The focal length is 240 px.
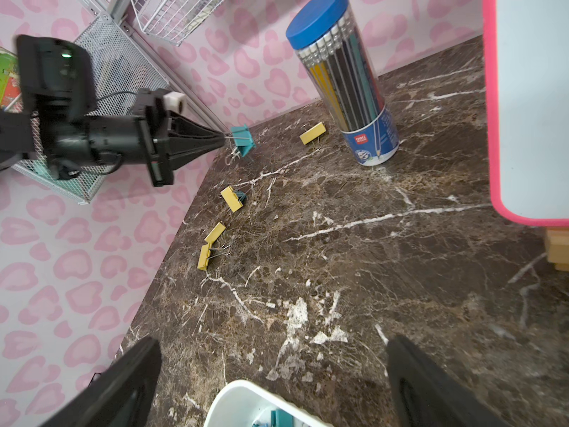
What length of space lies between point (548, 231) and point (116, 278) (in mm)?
771

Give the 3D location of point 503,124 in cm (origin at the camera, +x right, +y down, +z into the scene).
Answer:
(14.4, -5.5, 16.7)

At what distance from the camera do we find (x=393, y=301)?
26.7 centimetres

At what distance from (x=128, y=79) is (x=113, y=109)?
0.078m

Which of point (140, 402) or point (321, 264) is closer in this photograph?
point (140, 402)

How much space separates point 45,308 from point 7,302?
6.3cm

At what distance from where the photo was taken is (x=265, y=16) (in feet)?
1.587

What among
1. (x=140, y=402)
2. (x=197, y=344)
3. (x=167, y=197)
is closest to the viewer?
(x=140, y=402)

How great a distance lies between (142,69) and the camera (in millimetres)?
549

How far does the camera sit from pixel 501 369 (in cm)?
20.0

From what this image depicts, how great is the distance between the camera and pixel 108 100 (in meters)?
0.495

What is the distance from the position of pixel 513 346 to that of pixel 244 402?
0.860 ft

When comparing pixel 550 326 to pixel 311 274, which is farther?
pixel 311 274

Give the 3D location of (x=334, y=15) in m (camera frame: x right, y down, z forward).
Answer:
(0.047, -0.177, 0.233)

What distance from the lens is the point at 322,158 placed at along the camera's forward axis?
17.84 inches

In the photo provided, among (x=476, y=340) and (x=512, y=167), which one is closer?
(x=512, y=167)

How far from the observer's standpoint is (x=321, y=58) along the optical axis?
25.8cm

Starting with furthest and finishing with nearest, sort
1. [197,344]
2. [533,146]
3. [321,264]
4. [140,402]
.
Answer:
1. [197,344]
2. [321,264]
3. [533,146]
4. [140,402]

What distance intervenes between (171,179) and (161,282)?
0.381 metres

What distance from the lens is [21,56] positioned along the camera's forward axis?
0.705 feet

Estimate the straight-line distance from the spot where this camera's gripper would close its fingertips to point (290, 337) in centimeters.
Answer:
24.3

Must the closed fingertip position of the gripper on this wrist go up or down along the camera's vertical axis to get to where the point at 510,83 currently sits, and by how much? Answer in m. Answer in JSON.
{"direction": "up", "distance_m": 0.125}

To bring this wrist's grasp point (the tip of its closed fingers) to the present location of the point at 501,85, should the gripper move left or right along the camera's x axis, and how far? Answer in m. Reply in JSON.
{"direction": "right", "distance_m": 0.140}

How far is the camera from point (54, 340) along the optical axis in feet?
1.656

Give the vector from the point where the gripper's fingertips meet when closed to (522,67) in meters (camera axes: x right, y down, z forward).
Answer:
(0.144, -0.130, 0.054)

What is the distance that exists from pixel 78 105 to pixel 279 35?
41.3 centimetres

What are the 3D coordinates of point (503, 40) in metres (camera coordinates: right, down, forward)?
(0.125, -0.093, 0.146)
